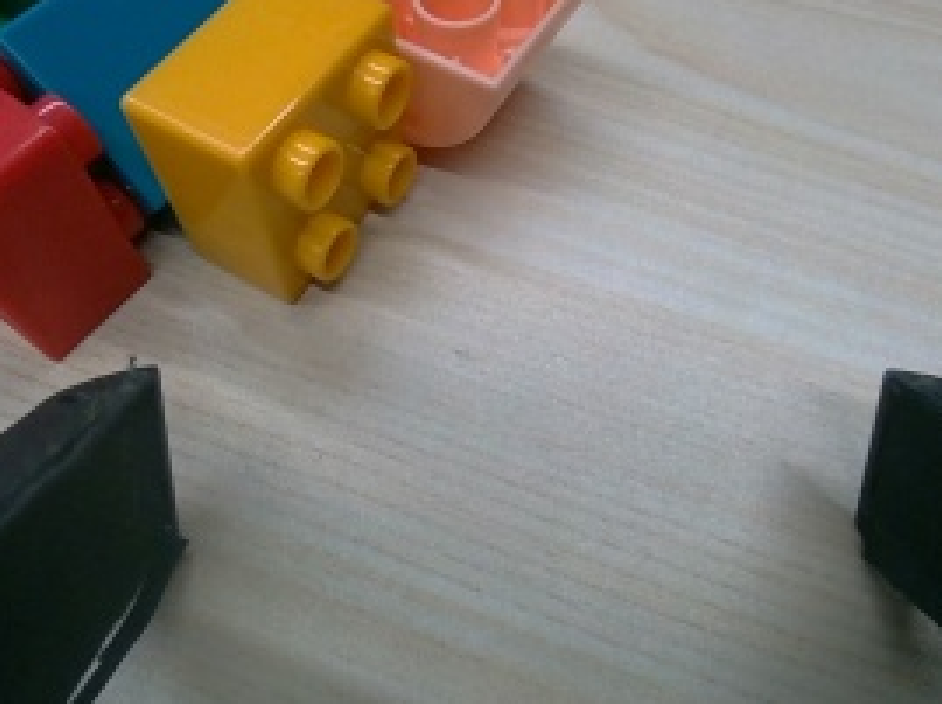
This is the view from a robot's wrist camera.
The span of the yellow brick from edge to edge is 4 cm.
The yellow brick is at a depth of 9 cm.
